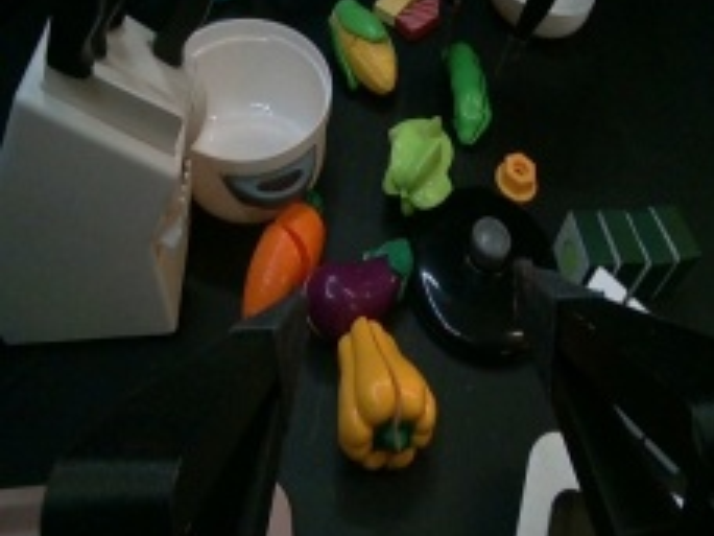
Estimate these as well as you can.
what is distance between the white knife block at pixel (95, 183) and the yellow pepper at pixel (389, 409)
Round it. Tell me briefly. They're about 16 cm apart.
How much jaw opening does the yellow pepper require? Round it. Tell me briefly. Roughly 5 cm.
